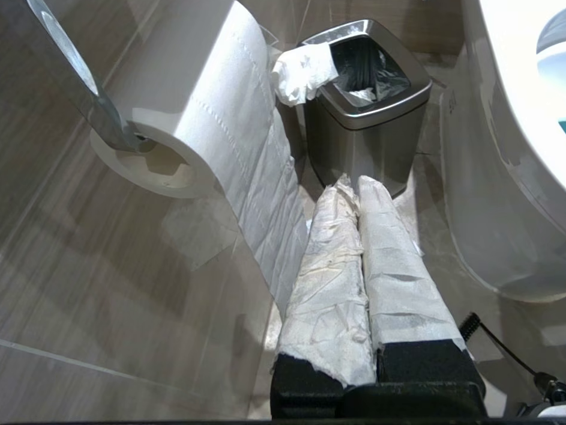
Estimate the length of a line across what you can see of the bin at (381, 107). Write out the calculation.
Actual size ≈ 21.6 cm
Endpoints: (304, 111), (425, 105)
Size in pixels = sqrt((425 - 304)^2 + (111 - 105)^2) = 121 px
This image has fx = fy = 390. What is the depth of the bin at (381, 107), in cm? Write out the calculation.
Depth = focal length * actual size / size in pixels = 390 * 21.6 / 121 = 69.6 cm
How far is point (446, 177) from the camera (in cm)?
89.5
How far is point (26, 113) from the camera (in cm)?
20.5
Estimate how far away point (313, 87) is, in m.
0.651
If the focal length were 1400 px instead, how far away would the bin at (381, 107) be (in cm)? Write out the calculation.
Depth = focal length * actual size / size in pixels = 1400 * 21.6 / 121 = 249.9 cm
